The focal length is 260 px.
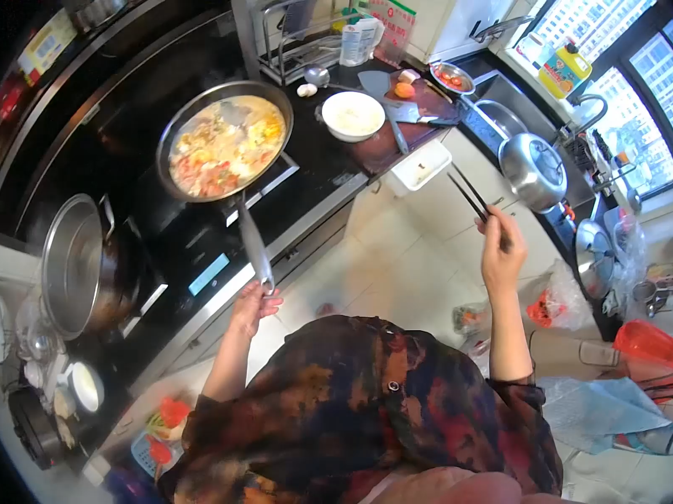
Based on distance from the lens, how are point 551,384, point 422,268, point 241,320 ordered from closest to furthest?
1. point 241,320
2. point 551,384
3. point 422,268

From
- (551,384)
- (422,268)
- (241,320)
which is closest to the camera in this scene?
(241,320)

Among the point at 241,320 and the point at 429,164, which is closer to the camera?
the point at 241,320

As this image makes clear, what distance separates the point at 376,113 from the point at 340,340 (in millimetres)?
539

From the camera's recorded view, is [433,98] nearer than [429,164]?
Yes

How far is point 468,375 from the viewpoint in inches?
10.21

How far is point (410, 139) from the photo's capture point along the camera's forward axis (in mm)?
617

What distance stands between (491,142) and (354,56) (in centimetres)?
53.2

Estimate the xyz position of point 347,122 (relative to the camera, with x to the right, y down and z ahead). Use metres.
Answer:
(0.023, -0.314, 0.573)

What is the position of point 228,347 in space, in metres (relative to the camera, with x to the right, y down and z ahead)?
(-0.194, 0.167, 0.409)

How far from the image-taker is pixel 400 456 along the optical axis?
0.16 metres

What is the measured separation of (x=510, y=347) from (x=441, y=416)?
17.7cm

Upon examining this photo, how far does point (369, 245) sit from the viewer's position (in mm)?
1334

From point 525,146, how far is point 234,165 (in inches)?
32.28

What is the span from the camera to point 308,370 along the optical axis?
26.2cm

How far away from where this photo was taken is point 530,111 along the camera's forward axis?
2.481 ft

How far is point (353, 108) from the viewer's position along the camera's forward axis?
574mm

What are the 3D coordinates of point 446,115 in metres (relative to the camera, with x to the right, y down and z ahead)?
(0.322, -0.418, 0.650)

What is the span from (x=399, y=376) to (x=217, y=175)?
50.8 centimetres

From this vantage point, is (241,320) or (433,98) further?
(433,98)

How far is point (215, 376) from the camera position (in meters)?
0.38

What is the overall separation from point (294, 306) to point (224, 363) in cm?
86.8

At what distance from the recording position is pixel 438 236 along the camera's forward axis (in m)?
1.35
